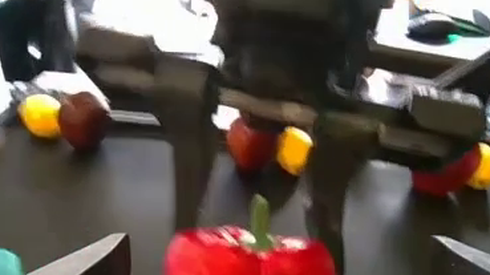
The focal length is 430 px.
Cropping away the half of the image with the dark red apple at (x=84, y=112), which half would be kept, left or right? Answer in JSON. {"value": "right"}
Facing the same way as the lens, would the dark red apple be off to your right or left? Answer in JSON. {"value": "left"}
